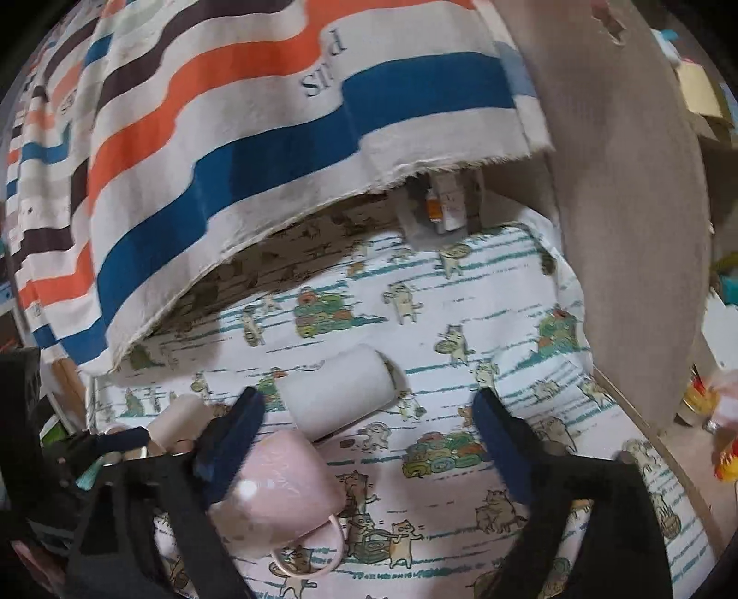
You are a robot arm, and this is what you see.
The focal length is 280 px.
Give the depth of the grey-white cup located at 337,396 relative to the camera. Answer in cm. ~26.7 cm.
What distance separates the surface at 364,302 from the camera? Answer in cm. ~32.7 cm.
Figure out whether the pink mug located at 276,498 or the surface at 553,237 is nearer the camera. The pink mug located at 276,498.
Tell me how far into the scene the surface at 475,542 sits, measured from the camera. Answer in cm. ~13.7 cm.
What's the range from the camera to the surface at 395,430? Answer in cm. ~28.6 cm.
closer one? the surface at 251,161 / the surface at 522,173 The surface at 251,161.
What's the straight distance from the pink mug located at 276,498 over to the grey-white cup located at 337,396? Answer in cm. ~12.9 cm.
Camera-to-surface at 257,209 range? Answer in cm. ~25.5 cm.
